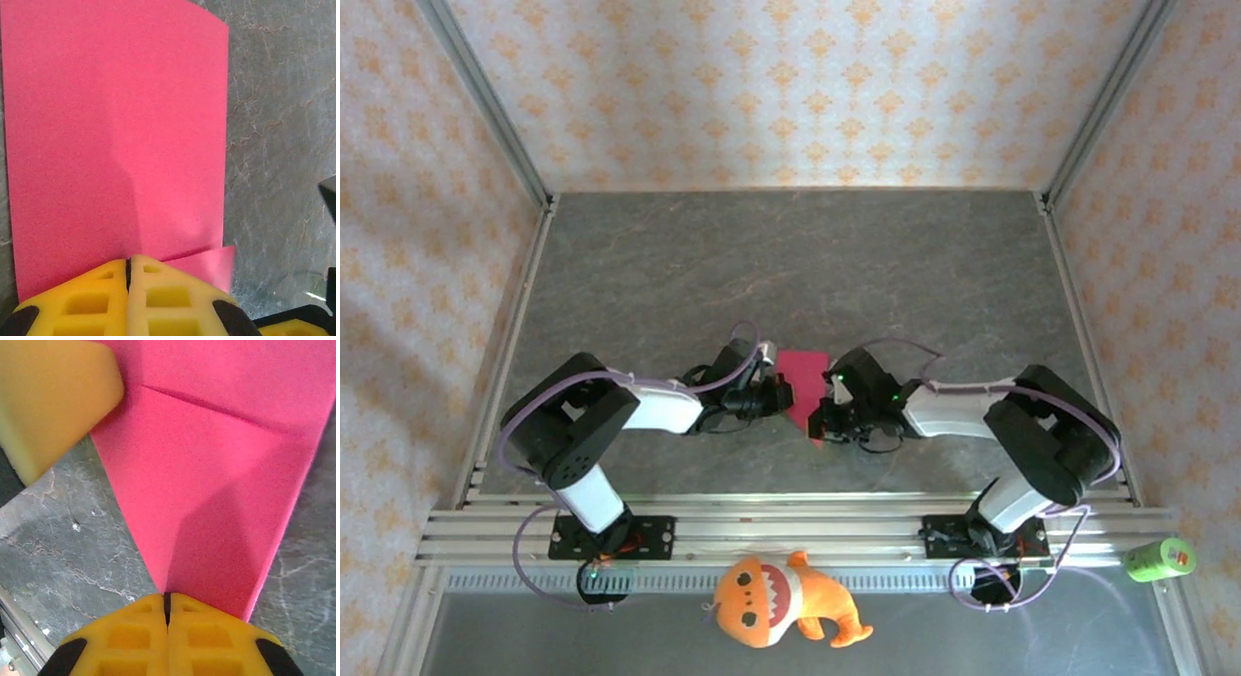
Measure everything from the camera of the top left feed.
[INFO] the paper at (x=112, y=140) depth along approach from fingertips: 1.5 cm.
